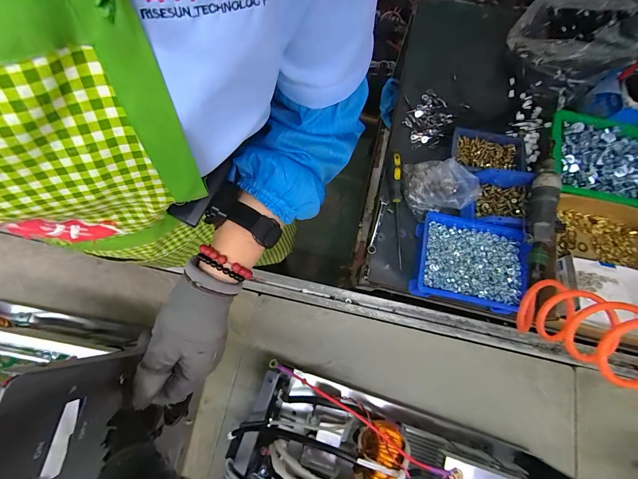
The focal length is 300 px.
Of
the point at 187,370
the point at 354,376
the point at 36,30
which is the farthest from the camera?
the point at 354,376

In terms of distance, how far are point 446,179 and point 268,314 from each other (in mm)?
440

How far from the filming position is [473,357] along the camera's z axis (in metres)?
0.55

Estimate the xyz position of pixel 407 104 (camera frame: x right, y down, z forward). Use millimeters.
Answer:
(200, -304, 672)

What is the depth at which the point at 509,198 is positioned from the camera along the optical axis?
590 millimetres

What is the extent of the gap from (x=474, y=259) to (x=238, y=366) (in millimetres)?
470

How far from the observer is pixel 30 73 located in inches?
4.79

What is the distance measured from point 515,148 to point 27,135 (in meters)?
0.71

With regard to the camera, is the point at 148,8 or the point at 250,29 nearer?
the point at 148,8

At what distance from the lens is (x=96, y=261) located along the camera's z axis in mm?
578

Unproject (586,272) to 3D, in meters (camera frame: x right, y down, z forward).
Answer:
(0.513, 0.064, 0.574)

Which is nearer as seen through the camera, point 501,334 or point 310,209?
point 310,209

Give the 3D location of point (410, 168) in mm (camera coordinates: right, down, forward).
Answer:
(184, -143, 601)

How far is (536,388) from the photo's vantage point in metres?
0.53

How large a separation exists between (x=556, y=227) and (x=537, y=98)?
0.34 m

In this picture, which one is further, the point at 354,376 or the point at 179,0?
the point at 354,376

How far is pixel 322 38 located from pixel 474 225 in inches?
17.89

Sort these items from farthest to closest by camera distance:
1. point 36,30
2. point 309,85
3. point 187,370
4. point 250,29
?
point 187,370 > point 309,85 > point 250,29 > point 36,30

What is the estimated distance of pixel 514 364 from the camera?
541 mm

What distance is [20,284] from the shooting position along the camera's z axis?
556 mm

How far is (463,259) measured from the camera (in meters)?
0.55

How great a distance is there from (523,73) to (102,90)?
792mm

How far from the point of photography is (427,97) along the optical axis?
2.226ft
